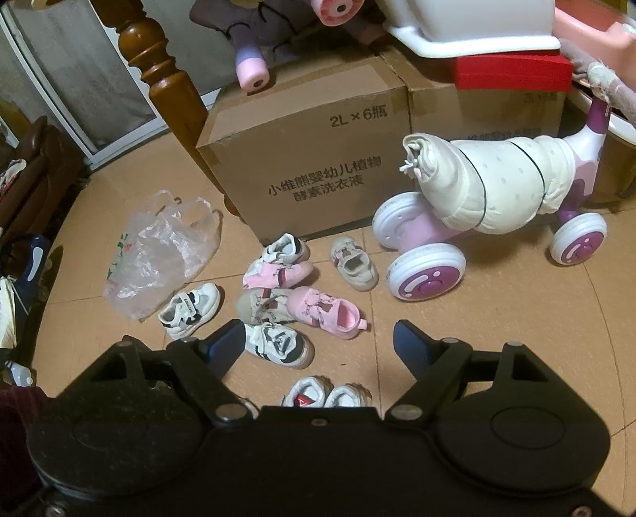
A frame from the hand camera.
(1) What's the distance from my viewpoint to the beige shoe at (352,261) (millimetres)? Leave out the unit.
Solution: 554
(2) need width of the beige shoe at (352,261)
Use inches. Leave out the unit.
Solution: 2.4
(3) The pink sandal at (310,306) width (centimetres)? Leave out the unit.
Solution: 5.9
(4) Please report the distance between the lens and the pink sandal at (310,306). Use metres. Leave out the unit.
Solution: 0.495
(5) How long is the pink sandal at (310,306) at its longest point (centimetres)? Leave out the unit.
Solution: 14.5
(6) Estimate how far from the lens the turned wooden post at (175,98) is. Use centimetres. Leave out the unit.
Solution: 43.9
